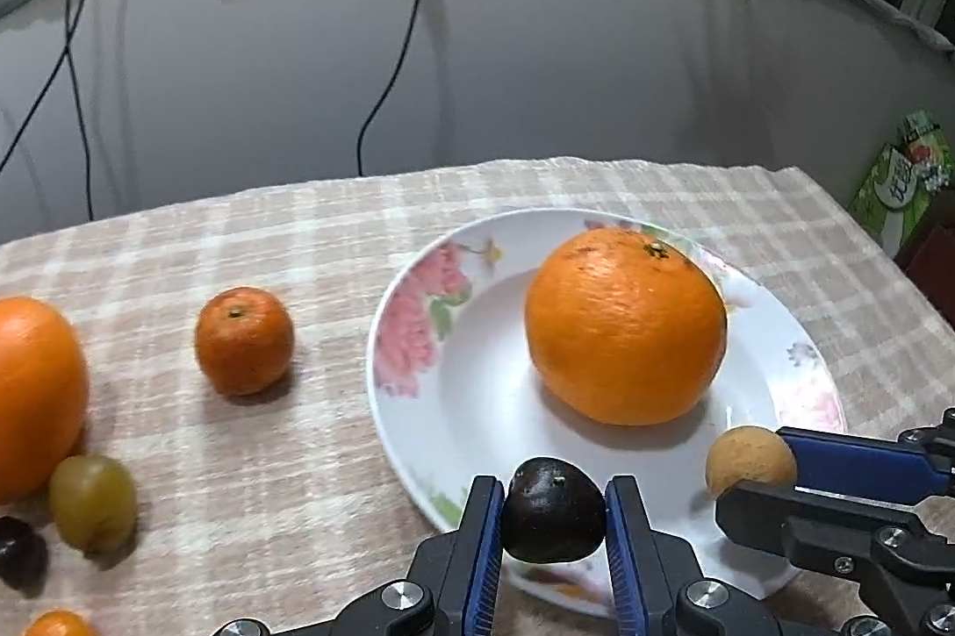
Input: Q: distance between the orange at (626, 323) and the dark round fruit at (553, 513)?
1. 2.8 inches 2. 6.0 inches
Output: 1.
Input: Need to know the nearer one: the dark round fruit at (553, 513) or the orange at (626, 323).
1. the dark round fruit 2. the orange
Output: 1.
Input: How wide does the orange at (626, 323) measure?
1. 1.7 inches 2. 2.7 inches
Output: 2.
